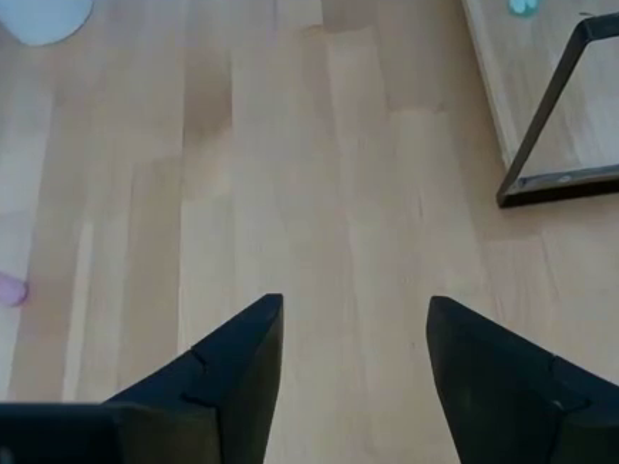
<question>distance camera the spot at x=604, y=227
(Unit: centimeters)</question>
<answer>33.4 cm</answer>
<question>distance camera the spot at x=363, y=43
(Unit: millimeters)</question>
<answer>436 mm</answer>
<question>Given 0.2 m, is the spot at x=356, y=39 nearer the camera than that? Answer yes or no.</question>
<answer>No</answer>
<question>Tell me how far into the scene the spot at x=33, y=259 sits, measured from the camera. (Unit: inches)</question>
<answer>16.0 in</answer>
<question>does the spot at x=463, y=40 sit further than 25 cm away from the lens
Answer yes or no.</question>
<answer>Yes</answer>
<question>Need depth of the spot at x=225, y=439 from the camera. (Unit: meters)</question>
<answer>0.063 m</answer>
